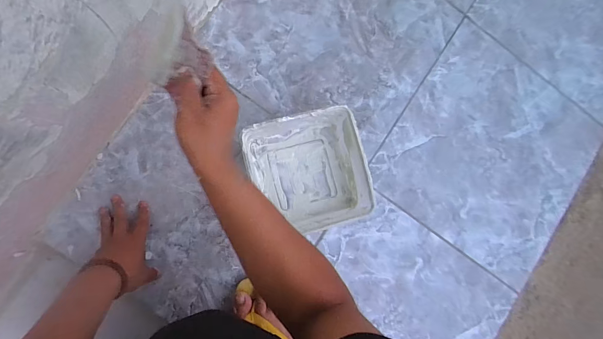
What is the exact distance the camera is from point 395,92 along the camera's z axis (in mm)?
643

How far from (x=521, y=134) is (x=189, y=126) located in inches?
25.95

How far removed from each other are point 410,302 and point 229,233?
40.9 centimetres

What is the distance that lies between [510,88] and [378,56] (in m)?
0.295

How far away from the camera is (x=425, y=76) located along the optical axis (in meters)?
0.662

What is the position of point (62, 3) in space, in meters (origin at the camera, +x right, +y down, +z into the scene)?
(-0.227, -0.157, 0.298)

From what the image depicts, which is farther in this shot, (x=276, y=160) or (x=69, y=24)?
(x=276, y=160)

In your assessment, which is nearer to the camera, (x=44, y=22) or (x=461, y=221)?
(x=44, y=22)

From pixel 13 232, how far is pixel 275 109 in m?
0.452

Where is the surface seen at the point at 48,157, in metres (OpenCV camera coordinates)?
(-0.346, -0.016, 0.427)

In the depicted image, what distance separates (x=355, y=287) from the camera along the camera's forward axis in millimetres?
604

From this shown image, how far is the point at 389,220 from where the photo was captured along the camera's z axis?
63.3 centimetres

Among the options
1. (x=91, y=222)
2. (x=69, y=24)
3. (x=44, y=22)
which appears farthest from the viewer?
(x=91, y=222)

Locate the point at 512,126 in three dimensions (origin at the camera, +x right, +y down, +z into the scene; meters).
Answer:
(0.428, -0.087, 0.695)

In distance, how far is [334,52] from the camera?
633 mm

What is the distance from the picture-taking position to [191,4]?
0.526m

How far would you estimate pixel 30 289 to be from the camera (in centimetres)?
56.3

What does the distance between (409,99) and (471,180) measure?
0.677 feet

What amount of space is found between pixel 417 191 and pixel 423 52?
0.274 meters

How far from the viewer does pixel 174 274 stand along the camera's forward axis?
55.6 cm

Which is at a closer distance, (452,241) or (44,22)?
(44,22)

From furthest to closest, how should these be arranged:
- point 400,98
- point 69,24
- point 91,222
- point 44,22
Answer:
point 400,98
point 91,222
point 69,24
point 44,22

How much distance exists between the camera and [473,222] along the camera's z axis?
26.28 inches
